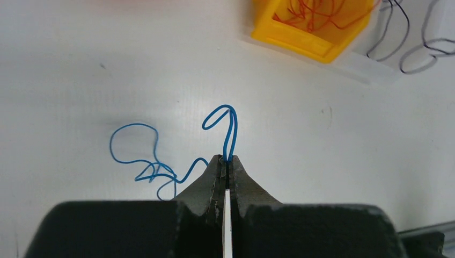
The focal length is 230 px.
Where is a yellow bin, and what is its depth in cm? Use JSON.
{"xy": [321, 42], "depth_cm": 28.8}
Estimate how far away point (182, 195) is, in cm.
8.2
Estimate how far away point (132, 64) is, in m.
0.266
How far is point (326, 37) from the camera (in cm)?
30.3
